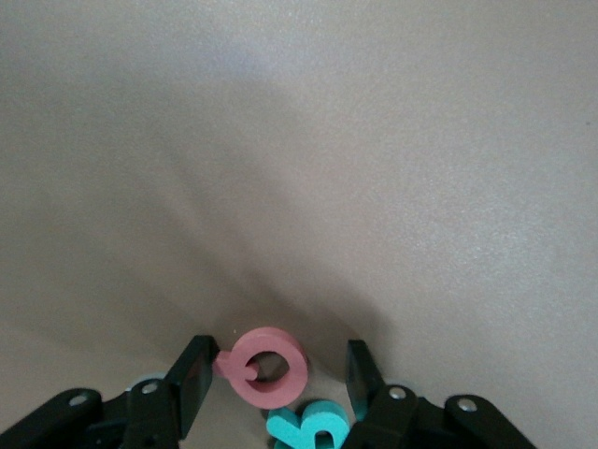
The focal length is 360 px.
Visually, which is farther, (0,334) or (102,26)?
(0,334)

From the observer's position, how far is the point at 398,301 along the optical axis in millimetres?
146

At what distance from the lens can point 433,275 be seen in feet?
0.471

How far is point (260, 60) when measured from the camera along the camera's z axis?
0.133 m

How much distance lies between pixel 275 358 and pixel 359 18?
0.446 ft

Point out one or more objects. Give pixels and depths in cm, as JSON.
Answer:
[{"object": "teal letter", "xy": [314, 427], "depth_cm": 14.8}, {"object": "pink letter", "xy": [263, 366], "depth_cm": 15.3}]

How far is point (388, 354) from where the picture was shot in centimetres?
14.9

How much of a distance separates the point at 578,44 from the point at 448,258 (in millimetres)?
88

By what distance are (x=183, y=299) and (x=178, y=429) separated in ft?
0.162

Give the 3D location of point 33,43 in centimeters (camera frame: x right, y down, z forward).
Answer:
(-10.1, -7.0, 13.5)

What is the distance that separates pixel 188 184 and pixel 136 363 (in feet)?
0.265

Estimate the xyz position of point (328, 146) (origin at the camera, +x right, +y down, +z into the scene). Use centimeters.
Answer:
(1.0, -3.1, 13.7)

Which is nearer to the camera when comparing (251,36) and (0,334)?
(251,36)

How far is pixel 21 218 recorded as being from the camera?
14.7 centimetres

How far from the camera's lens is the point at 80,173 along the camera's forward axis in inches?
5.62

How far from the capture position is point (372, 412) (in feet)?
0.339

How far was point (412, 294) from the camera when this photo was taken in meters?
0.145
